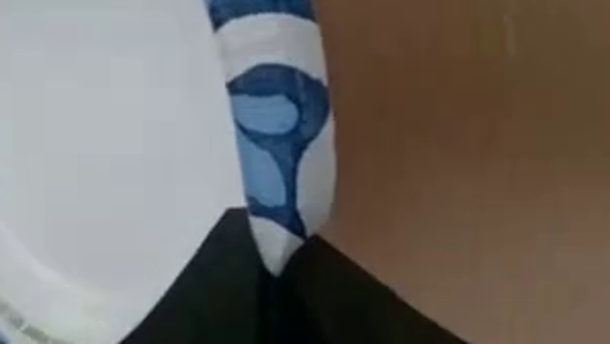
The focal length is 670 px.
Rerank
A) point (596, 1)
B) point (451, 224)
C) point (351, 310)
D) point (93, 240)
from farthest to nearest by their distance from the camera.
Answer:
point (93, 240), point (451, 224), point (596, 1), point (351, 310)

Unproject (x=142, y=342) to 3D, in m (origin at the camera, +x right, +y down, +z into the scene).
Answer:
(-0.015, 0.016, 0.062)

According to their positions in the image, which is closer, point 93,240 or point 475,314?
point 475,314

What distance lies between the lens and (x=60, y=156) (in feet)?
0.52

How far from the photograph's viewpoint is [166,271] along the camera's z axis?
0.506ft

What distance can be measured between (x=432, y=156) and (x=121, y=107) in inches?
2.71

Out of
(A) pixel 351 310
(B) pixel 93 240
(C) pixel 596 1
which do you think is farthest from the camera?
(B) pixel 93 240

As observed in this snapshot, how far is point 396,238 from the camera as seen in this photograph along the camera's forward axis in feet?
0.46

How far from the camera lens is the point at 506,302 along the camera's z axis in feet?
0.45

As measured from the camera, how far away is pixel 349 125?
137 mm

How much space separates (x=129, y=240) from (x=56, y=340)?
0.120 feet

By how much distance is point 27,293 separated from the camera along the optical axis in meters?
0.17

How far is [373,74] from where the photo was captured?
5.17 inches

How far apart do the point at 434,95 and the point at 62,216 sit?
3.78 inches

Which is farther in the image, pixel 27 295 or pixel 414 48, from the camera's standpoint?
pixel 27 295

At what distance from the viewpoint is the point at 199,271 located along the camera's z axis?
3.09 inches

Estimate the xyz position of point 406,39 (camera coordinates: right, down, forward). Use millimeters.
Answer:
(18, -25, 127)

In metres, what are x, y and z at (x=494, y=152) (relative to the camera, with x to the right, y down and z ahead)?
(0.034, -0.004, 0.129)

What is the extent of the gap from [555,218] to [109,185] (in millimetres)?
96

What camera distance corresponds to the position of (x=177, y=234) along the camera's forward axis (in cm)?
15.1

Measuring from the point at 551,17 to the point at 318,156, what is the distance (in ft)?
0.18

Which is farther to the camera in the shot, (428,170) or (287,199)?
(428,170)

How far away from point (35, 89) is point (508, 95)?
4.23 inches
